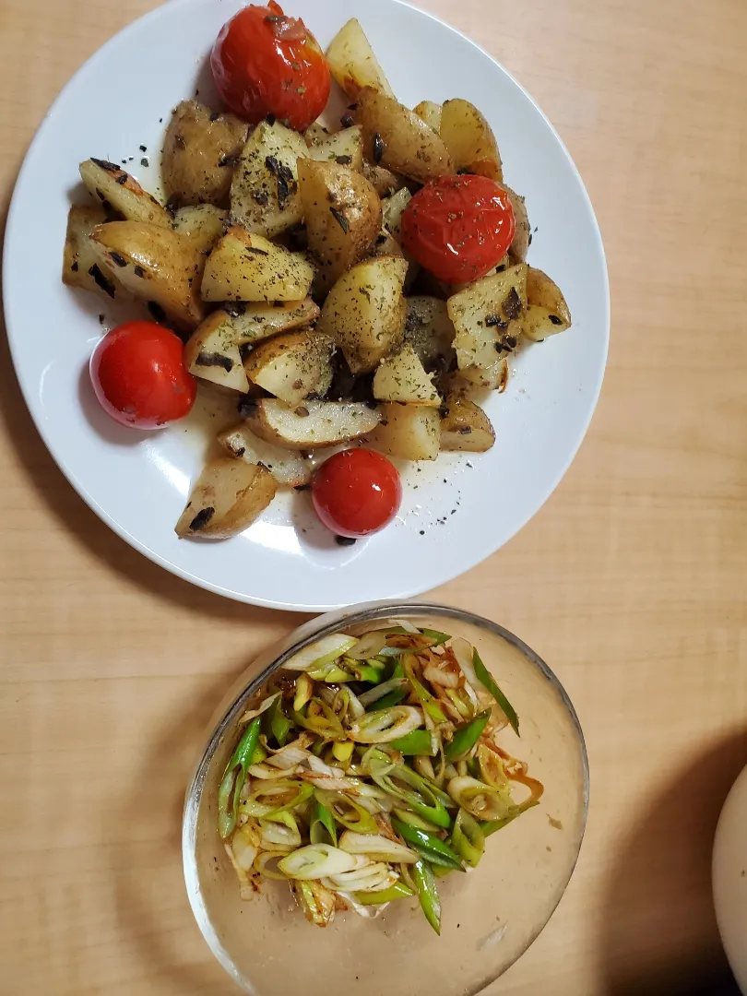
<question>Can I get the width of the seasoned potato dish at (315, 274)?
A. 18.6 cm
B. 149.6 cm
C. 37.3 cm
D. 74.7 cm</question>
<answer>A</answer>
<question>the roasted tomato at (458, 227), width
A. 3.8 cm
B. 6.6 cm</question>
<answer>A</answer>
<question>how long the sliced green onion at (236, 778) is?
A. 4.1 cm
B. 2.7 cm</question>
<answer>A</answer>
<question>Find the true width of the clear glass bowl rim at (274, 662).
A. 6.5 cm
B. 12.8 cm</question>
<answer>B</answer>
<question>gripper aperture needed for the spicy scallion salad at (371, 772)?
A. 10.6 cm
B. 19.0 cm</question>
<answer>A</answer>
